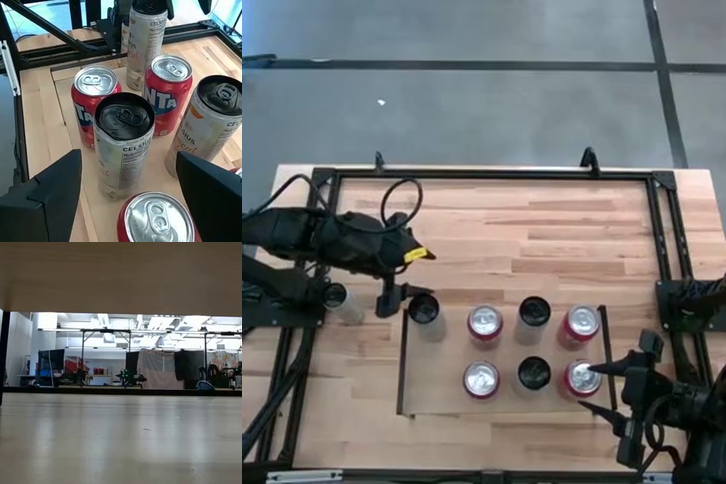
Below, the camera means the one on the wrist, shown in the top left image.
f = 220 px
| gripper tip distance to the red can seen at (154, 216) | 3 in. |
